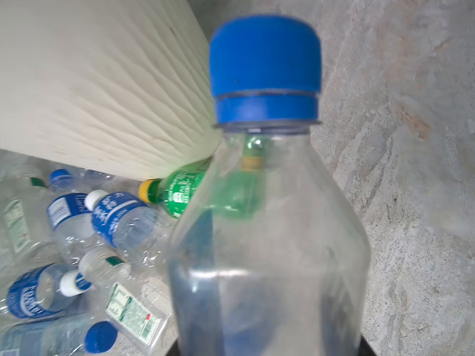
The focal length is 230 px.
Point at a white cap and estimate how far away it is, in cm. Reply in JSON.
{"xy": [70, 290], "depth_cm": 29.5}
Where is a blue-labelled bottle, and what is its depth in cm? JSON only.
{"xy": [38, 348], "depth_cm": 27.1}
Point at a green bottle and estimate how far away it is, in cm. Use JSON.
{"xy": [169, 192], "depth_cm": 27.0}
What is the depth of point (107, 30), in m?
0.154
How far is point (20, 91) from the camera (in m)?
0.141
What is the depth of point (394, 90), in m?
0.295
